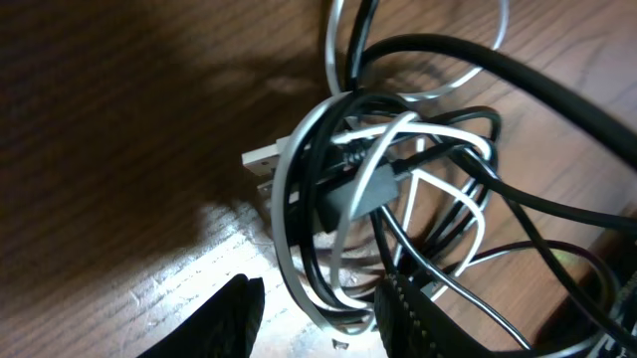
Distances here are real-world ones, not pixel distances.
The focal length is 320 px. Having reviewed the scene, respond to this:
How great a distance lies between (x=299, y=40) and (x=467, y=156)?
75 millimetres

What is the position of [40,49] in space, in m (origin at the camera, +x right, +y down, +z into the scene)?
(-0.068, -0.032, 0.077)

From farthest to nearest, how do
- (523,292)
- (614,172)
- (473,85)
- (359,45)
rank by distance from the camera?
(614,172), (523,292), (473,85), (359,45)

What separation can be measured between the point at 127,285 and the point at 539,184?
0.23 metres

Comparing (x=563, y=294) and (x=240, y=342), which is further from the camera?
(x=563, y=294)

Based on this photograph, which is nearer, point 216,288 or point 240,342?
point 240,342

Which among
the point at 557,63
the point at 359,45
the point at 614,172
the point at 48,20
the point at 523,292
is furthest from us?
the point at 614,172

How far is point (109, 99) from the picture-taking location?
0.09 meters

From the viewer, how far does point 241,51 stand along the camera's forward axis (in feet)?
0.33

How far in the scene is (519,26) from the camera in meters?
0.16

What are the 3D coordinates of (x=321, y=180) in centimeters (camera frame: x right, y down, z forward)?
(0.0, 0.0, 8.9)

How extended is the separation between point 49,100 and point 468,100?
15.9 cm

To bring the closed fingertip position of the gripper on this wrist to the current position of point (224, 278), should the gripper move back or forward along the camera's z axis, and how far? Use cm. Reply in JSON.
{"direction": "forward", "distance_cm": 2.1}

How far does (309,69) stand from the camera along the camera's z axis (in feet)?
0.37

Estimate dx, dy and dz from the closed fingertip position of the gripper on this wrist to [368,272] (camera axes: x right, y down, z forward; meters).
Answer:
(0.023, 0.010, 0.056)

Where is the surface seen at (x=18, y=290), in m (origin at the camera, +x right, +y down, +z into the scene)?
(-0.082, 0.030, 0.087)

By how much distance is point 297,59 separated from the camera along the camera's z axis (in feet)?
0.36

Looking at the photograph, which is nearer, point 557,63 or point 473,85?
point 473,85

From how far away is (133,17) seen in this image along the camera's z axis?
85mm

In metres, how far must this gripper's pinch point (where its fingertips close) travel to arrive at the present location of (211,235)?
0.04

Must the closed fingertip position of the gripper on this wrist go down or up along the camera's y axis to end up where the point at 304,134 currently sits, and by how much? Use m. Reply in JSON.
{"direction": "up", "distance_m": 0.046}

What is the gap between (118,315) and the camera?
10.2 centimetres

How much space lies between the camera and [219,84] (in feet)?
0.33

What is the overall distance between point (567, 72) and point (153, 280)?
0.24m

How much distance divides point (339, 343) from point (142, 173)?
115 millimetres

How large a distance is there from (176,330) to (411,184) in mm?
114

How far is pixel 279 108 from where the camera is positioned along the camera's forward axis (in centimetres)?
11.0
